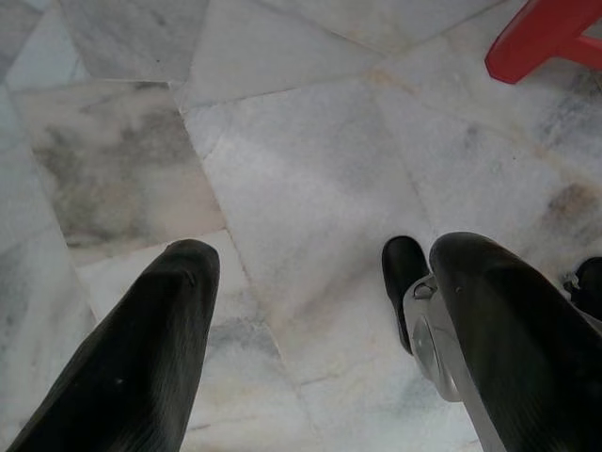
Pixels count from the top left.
[request] Of the surface at <576, 91> and the surface at <99, 302>, which lies nearer to the camera? Format: JSON
[reply] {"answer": "surface at <576, 91>"}
[request] Work out how far the surface at <426, 195> is from the camera's viewpoint. (in cm) Format: JSON
[reply] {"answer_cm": 63.1}
[request] In three-dimensional space, how far apart are the surface at <576, 91> and the surface at <320, 176> in cm? Format: JSON
[reply] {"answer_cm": 42.6}
[request] Depth to the surface at <320, 176>, please. (in cm) Format: JSON
[reply] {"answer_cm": 65.3}
